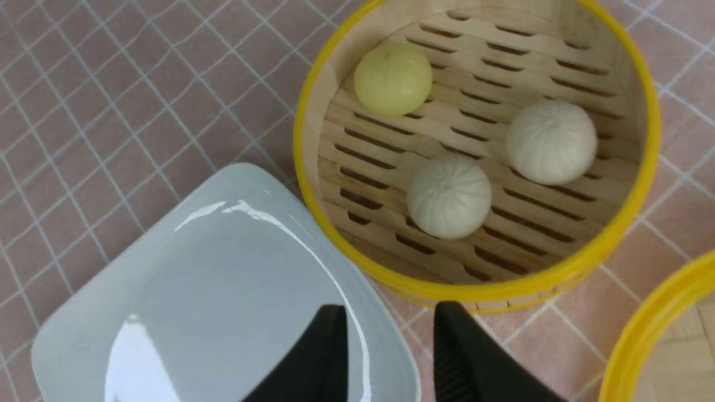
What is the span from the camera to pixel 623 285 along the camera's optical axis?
1.059ft

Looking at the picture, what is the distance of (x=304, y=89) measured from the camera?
1.212ft

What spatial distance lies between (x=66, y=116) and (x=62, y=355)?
23.4cm

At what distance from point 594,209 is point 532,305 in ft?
0.239

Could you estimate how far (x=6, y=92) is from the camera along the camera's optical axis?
53.3 cm

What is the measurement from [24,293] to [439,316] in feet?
1.504

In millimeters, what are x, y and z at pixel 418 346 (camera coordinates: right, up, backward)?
(34, -92, -341)

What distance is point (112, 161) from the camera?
0.465 metres

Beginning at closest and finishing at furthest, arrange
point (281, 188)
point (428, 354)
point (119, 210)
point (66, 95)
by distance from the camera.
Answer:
point (428, 354)
point (281, 188)
point (119, 210)
point (66, 95)

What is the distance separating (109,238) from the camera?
43.7cm

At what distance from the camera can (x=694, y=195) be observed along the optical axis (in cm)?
33.0

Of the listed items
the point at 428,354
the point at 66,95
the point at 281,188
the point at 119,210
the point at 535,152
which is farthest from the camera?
the point at 66,95

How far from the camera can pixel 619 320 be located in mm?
317

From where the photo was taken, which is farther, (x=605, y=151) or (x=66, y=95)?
(x=66, y=95)

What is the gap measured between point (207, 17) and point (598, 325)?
43.7 centimetres

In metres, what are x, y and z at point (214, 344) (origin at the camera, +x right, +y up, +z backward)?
(-0.114, -0.100, -0.377)

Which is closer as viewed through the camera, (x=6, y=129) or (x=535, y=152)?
(x=535, y=152)

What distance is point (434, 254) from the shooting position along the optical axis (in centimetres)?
33.3

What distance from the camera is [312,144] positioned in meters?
0.371

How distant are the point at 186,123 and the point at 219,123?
0.034 m

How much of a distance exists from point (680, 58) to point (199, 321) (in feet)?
1.320

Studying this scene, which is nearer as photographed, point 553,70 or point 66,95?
point 553,70

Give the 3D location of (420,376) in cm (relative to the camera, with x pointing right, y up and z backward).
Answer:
(3.4, -11.0, -33.5)
